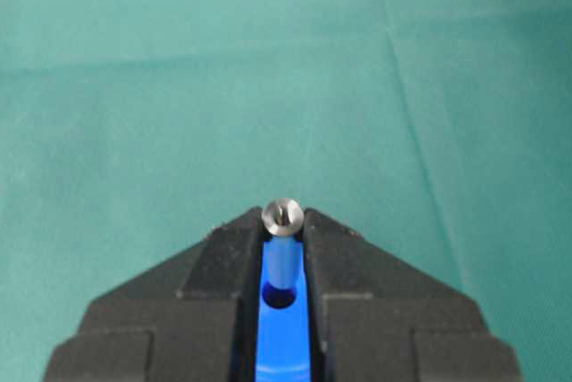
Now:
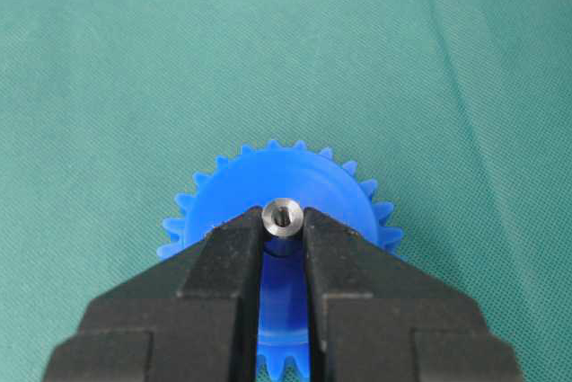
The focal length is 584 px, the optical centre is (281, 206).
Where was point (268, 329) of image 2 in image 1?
[267, 364]
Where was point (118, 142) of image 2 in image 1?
[145, 214]
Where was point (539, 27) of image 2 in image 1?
[492, 120]
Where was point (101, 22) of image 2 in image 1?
[133, 115]
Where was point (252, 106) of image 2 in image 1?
[256, 185]
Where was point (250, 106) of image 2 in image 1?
[254, 185]
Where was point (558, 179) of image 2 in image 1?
[508, 246]
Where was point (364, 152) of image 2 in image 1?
[348, 223]
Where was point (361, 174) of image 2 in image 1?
hidden
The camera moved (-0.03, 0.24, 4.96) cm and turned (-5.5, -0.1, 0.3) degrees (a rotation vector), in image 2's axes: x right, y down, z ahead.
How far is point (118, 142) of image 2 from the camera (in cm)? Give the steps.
In image 1: (145, 214)
Lens distortion: small
Without the rotation = (145, 214) rotated by (5.5, 0.1, -0.3) degrees = (146, 159)
Disparity in x = 146 - 118 = 28 px
Pixels from centre = 146 - 281 = -135 px
Depth = (focal length * move right - pixels from centre * move ahead) / disparity = (584 * (-0.03) - (-135) * 4.96) / 28 = (-17.52 - (-669.6)) / 28 = 652.08 / 28 = 23.3 cm
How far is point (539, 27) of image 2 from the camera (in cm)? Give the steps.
In image 1: (492, 120)
Lens distortion: small
Without the rotation = (492, 120) rotated by (5.5, 0.1, -0.3) degrees = (497, 61)
Disparity in x = 497 - 539 = -42 px
Pixels from centre = 497 - 281 = 216 px
Depth = (focal length * move right - pixels from centre * move ahead) / disparity = (584 * (-0.03) - 216 * 4.96) / (-42) = (-17.52 - 1071.36) / (-42) = -1088.88 / (-42) = 25.9 cm
